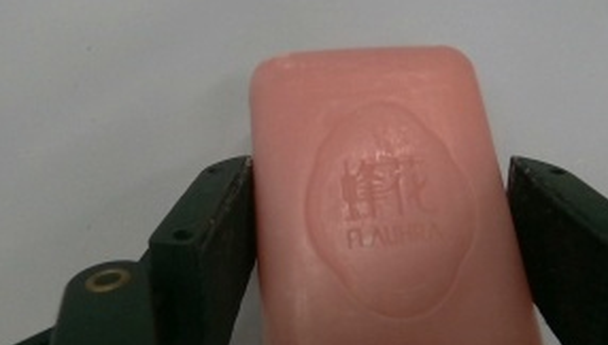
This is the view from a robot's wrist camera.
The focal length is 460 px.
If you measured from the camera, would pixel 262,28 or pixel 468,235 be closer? pixel 468,235
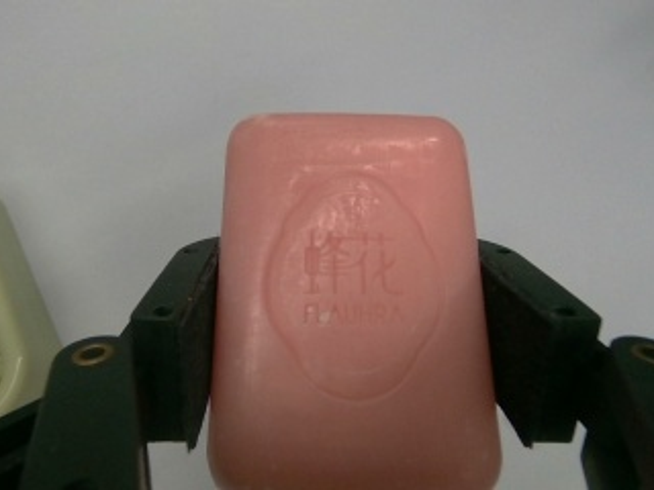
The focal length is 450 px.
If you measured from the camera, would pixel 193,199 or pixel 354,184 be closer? pixel 354,184
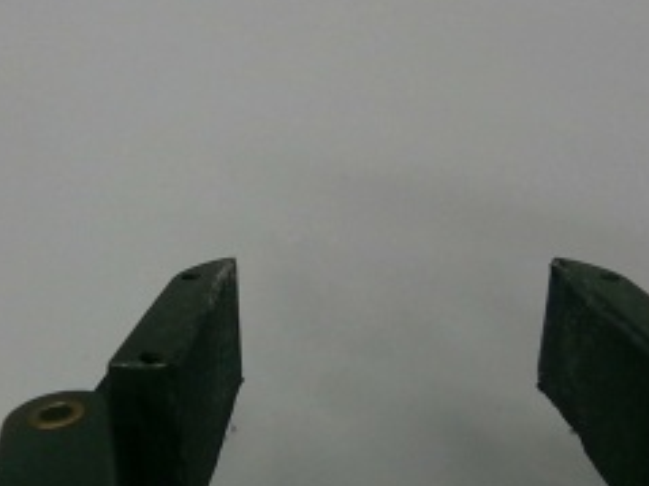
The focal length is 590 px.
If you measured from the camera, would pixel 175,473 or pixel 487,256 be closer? pixel 175,473
